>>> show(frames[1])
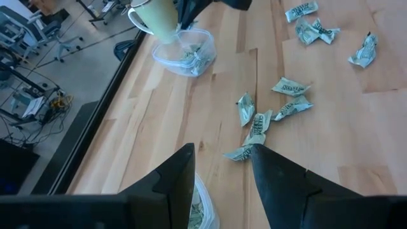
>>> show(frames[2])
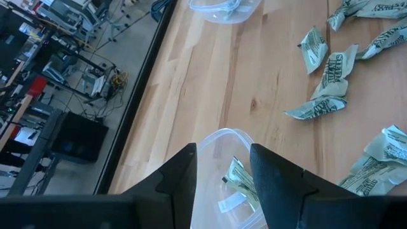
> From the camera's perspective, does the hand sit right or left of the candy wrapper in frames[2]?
left
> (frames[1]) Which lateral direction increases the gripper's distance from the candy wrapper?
left
